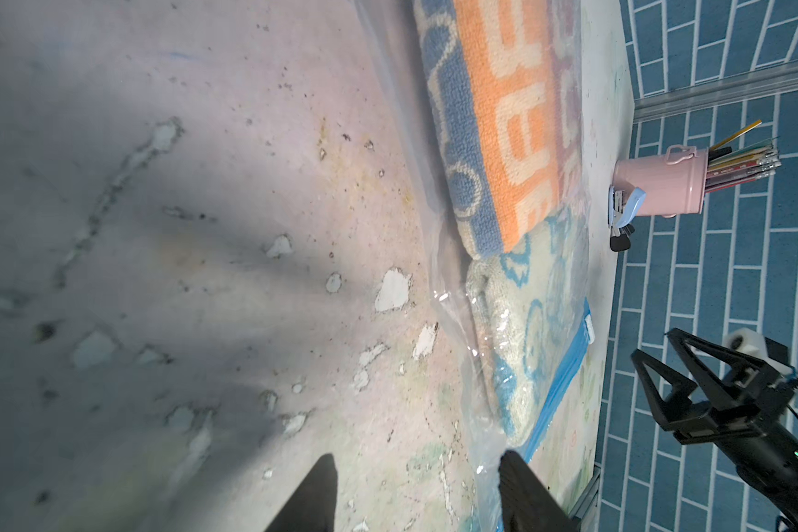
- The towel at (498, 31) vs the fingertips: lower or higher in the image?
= Higher.
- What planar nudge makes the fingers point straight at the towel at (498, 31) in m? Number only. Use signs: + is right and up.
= +0.032, +0.115
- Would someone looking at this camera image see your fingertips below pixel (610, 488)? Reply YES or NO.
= NO.
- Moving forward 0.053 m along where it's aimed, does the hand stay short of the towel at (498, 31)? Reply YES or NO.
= YES.
